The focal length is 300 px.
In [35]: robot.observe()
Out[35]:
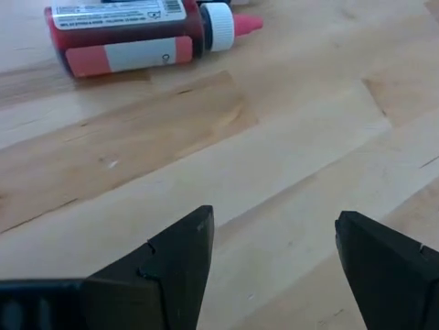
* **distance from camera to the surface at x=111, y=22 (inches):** 6.1
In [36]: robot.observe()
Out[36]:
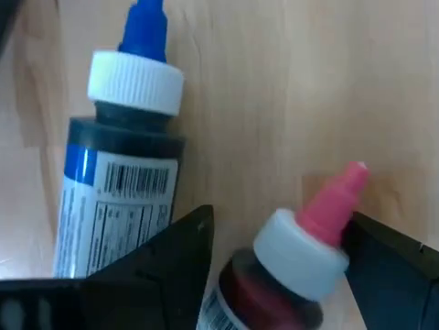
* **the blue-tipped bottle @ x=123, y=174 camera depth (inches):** 3.3
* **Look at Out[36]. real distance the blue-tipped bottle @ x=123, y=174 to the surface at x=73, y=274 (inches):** 1.3
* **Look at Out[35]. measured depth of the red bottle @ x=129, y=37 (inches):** 6.2
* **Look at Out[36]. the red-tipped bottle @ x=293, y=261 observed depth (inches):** 3.2
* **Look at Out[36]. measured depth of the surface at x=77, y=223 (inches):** 3.4
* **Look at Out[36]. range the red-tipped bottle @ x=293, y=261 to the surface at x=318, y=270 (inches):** 0.3
